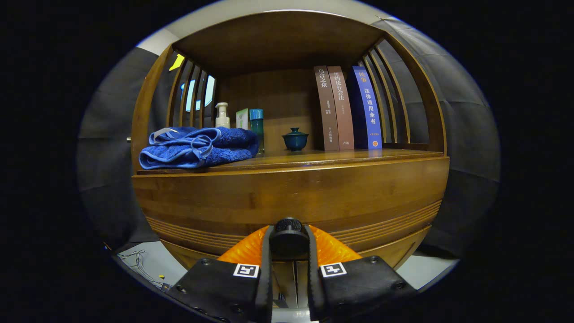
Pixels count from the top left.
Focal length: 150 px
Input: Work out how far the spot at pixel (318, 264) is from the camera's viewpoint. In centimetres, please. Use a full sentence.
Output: The distance from the camera to the spot at pixel (318, 264) is 7.0 cm.
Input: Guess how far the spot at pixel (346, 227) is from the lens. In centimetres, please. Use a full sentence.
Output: Along the camera's viewing axis, the spot at pixel (346, 227) is 14.4 cm out.
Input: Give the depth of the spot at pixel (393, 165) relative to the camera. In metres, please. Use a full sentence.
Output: From the viewpoint of this photo, the spot at pixel (393, 165) is 0.133 m away.
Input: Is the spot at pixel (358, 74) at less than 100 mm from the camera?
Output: Nope
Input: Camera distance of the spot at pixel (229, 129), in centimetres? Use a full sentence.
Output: From the lens, the spot at pixel (229, 129) is about 19.9 cm away.
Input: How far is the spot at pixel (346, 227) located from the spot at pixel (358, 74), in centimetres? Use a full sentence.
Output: The spot at pixel (346, 227) and the spot at pixel (358, 74) are 39.4 cm apart.
